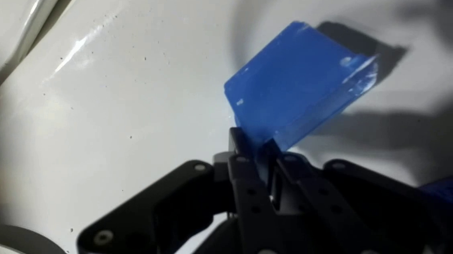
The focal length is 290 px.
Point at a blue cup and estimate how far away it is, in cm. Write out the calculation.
Location: (292, 81)
Endpoints: (240, 126), (343, 46)
Apparent size = sqrt((343 - 240)^2 + (126 - 46)^2) = 130 px
Actual size ≈ 6.6 cm
Depth = focal length * actual size / apparent size = 290 * 6.6 / 130 = 14.7 cm
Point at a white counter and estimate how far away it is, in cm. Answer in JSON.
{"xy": [131, 97], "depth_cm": 21.9}
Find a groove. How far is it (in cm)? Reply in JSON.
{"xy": [55, 11], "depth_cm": 22.5}
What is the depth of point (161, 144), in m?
0.228
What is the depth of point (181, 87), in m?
0.212
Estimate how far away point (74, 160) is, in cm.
24.2
